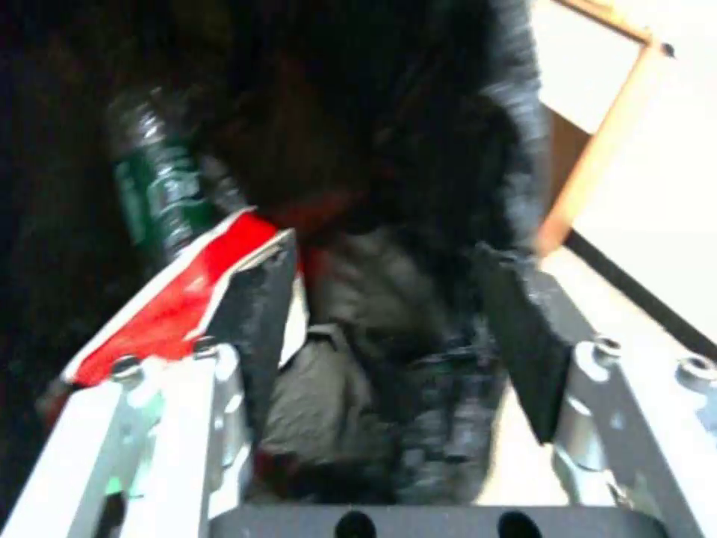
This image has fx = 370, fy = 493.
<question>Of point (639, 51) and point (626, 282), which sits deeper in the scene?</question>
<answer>point (626, 282)</answer>
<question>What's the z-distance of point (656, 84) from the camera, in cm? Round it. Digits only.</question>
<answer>90</answer>
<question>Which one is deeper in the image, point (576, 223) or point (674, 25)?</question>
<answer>point (576, 223)</answer>
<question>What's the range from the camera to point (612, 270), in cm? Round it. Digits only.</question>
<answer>107</answer>
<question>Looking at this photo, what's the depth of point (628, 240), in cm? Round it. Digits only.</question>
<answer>103</answer>
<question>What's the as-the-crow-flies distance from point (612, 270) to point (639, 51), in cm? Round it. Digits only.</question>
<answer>52</answer>
